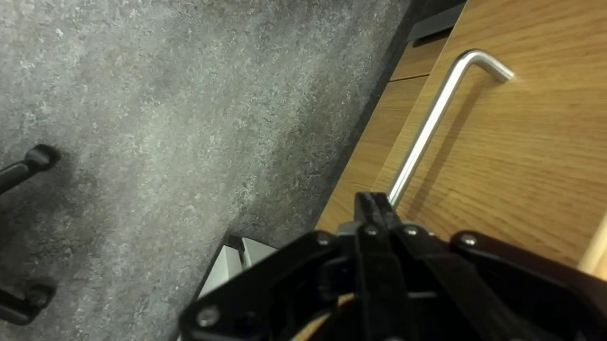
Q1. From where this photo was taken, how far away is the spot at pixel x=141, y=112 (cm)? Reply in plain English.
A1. I'd estimate 82.9 centimeters.

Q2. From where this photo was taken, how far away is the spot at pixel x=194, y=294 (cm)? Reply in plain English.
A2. I'd estimate 94.4 centimeters.

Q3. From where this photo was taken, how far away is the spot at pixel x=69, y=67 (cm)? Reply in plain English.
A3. I'd estimate 78.0 centimeters.

